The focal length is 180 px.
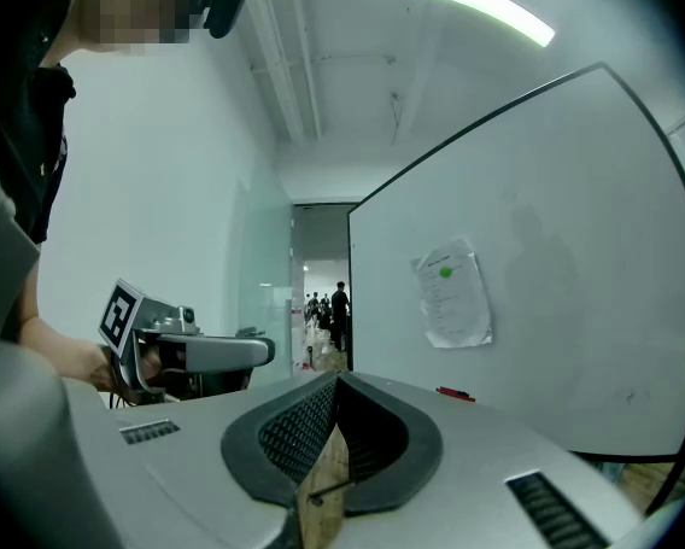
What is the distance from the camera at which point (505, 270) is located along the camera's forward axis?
1.140 ft

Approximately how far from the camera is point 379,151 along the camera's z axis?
2.216 meters

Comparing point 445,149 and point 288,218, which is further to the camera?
point 288,218

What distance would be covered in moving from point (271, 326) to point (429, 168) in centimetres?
144.4

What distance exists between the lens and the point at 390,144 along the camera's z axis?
7.367 feet

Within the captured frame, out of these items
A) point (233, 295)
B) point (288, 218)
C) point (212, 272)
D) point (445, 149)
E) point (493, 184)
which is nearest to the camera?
point (493, 184)

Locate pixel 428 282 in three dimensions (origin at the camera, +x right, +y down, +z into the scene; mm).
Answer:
(271, 26, 540)

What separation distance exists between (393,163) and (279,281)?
2.071 m

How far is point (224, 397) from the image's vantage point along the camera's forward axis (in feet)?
0.198

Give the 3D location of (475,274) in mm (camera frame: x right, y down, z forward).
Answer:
(348, -1, 414)

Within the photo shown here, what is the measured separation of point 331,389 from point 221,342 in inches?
3.78

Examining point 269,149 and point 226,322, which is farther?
point 269,149

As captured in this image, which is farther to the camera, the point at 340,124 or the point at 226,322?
the point at 340,124

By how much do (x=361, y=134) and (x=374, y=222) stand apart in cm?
234.9

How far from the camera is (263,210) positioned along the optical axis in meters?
1.335

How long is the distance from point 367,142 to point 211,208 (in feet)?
7.292

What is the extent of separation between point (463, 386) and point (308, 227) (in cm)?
320.7

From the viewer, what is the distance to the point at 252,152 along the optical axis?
1592 mm

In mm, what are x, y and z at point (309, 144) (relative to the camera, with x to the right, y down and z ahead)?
(-471, -1867, 2270)

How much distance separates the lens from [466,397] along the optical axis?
37.4 cm

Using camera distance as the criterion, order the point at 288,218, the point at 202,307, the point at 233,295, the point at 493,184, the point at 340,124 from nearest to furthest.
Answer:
the point at 493,184 → the point at 202,307 → the point at 233,295 → the point at 288,218 → the point at 340,124

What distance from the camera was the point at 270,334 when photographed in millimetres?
1340

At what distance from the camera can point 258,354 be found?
0.439 feet
